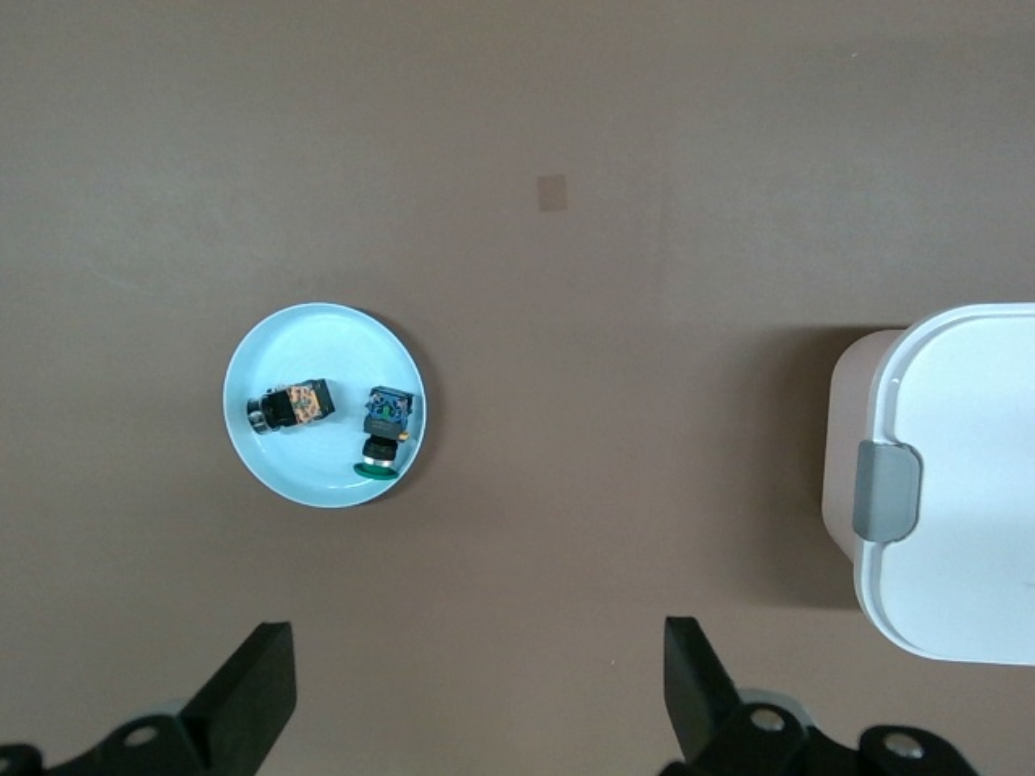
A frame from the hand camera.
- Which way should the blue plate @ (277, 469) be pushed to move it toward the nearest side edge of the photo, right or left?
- left
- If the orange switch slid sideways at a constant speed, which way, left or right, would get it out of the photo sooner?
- left
